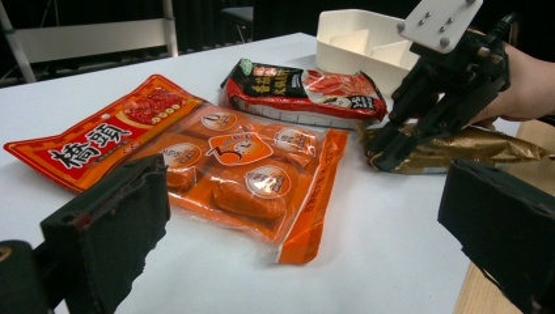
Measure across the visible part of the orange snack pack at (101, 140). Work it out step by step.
Physical size ≈ 17.7 cm
Edges: (37, 170), (195, 97)
Apparent size = √((195 − 37)² + (170 − 97)²) = 174 px
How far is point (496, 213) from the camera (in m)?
0.069
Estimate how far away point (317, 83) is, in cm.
39.0
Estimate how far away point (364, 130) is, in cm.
31.6
